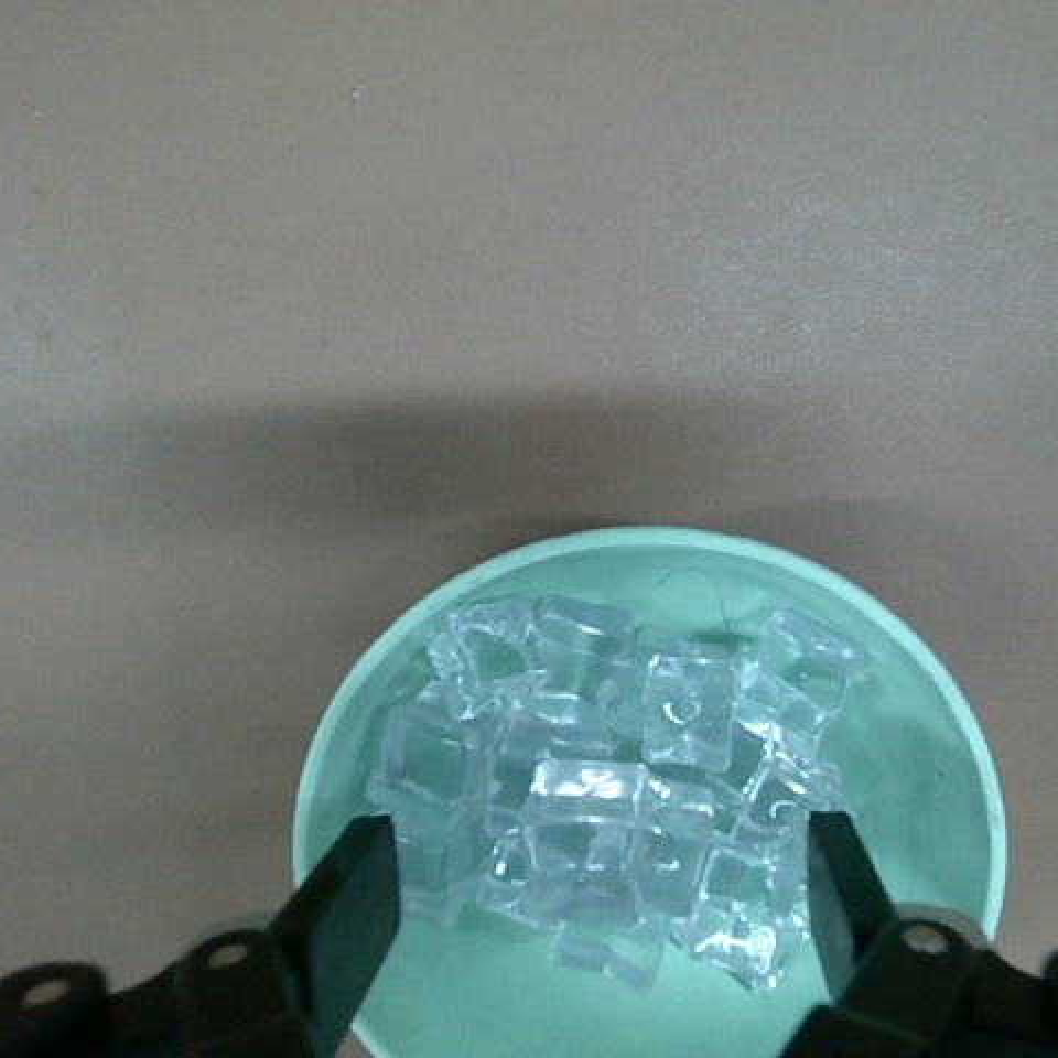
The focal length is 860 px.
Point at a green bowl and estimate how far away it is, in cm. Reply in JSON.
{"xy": [472, 990], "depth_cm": 19.2}
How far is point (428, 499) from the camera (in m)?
0.205
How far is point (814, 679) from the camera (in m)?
0.187
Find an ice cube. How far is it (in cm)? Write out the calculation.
Location: (428, 772)
Opposite edges: (414, 835), (449, 712)
Apparent span = √((449 - 414)² + (835 - 712)²) = 128 px
Actual span ≈ 2.8 cm
Distance = focal length × actual span / apparent span = 860 × 2.8 / 128 = 18.8 cm
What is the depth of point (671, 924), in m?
0.199
